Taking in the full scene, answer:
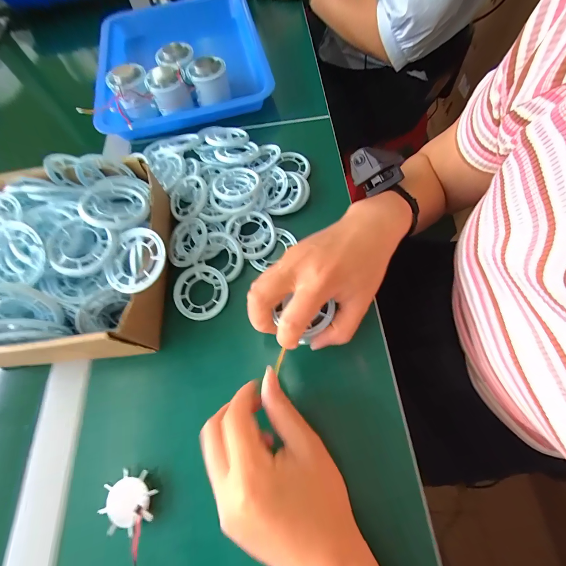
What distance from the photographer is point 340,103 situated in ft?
1.857

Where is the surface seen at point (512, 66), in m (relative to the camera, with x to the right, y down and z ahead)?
(0.170, -0.160, 0.201)

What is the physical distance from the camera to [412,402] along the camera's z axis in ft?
1.174

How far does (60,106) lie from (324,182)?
791mm

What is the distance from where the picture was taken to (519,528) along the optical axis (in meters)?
0.708

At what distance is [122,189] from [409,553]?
42.0cm

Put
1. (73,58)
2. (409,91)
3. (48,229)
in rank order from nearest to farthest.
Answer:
(48,229), (409,91), (73,58)

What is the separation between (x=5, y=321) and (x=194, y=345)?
0.145 m

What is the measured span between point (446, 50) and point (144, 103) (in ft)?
2.051

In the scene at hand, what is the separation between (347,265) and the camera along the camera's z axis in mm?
211

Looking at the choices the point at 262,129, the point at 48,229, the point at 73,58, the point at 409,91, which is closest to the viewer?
the point at 48,229

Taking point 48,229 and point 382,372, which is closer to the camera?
point 48,229

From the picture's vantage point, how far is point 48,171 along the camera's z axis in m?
0.286

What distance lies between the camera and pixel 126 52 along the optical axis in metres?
0.560

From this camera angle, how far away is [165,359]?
0.268m

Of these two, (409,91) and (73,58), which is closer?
(409,91)

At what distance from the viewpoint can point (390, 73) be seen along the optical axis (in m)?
0.590

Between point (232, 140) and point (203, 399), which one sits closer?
point (203, 399)

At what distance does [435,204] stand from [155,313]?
34.1 centimetres

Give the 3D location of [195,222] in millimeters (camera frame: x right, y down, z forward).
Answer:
(-99, -68, 306)

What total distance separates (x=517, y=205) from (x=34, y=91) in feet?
3.245

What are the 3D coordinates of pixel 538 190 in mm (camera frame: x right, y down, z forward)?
(178, -65, 189)

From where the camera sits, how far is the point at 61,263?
0.231 metres
